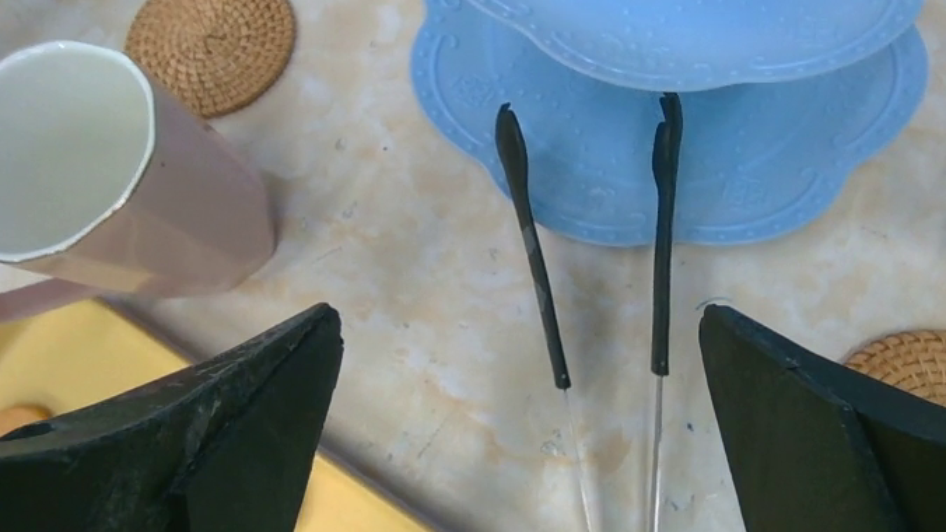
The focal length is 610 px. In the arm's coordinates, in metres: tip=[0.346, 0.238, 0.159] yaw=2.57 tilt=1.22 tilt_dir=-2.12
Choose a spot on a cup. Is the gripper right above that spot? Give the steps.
Cup: at (114, 219)
Where the gripper would land: (548, 380)
Gap right in the picture ≈ -0.139 m
Gap up in the picture ≈ 0.041 m
Picture right, in the arm's axes = (cos(yaw), sin(yaw)) = (cos(2.57), sin(2.57)) = (-0.841, 0.541)
Picture up, in the arm's axes = (-sin(yaw), cos(yaw)) = (-0.541, -0.841)
Move = gap right × picture right + gap up × picture up = -0.139 × (-0.841, 0.541) + 0.041 × (-0.541, -0.841) = (0.095, -0.110) m
Goal = tip + move = (0.346, 0.238) + (0.095, -0.110) = (0.441, 0.128) m
Distance to move = √(0.095² + (-0.110)²) = 0.145 m
Lined up (within 0.02 m)? 0.145 ≥ 0.02, so no
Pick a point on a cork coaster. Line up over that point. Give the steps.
Cork coaster: at (212, 32)
Where the gripper would land: (548, 380)
Gap right in the picture ≈ -0.192 m
Gap up in the picture ≈ 0.194 m
Picture right, in the arm's axes = (cos(yaw), sin(yaw)) = (cos(2.57), sin(2.57)) = (-0.841, 0.541)
Picture up, in the arm's axes = (-sin(yaw), cos(yaw)) = (-0.541, -0.841)
Move = gap right × picture right + gap up × picture up = -0.192 × (-0.841, 0.541) + 0.194 × (-0.541, -0.841) = (0.057, -0.267) m
Goal = tip + move = (0.346, 0.238) + (0.057, -0.267) = (0.403, -0.029) m
Distance to move = √(0.057² + (-0.267)²) = 0.273 m
Lined up before moving (within 0.02 m)? 0.273 ≥ 0.02, so no
